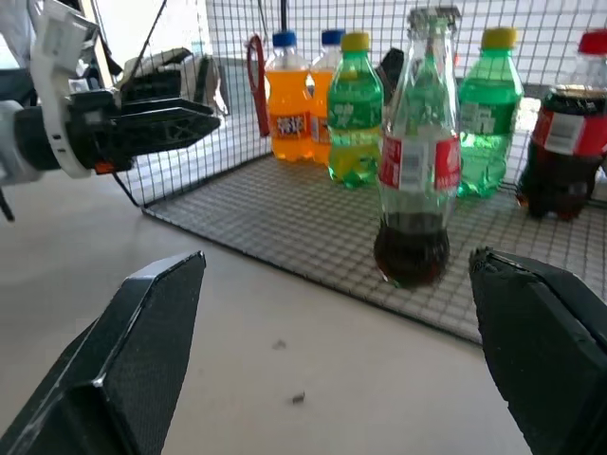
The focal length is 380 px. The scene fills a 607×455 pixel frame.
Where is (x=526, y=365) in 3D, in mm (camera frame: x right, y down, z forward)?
(45, 27, 73)

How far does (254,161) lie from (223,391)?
1.198 ft

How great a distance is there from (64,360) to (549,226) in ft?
1.304

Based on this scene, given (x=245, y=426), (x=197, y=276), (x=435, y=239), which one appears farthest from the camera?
(x=435, y=239)

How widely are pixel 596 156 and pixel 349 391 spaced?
28.5cm

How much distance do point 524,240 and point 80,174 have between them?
381 mm

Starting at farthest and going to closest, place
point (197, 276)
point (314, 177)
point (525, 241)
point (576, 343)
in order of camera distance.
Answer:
1. point (314, 177)
2. point (525, 241)
3. point (197, 276)
4. point (576, 343)

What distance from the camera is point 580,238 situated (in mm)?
329

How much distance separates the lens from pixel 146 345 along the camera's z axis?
0.220ft

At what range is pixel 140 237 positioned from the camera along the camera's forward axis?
13.79 inches

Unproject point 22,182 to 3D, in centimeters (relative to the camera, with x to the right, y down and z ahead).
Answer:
(-22.0, -3.5, 29.6)

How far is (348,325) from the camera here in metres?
0.248

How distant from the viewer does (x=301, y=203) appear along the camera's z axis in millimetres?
408

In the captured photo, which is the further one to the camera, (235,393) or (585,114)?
(585,114)

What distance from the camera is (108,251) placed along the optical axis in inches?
12.81

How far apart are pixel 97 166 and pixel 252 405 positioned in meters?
0.222

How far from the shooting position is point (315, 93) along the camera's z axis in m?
0.454

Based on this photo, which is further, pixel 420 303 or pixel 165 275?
pixel 420 303

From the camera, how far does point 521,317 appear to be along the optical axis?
7.5cm

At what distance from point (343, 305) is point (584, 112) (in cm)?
25.3

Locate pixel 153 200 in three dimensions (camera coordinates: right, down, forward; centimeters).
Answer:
(-15.8, -2.9, 40.8)

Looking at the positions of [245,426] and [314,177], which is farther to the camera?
[314,177]

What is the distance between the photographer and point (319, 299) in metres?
0.273
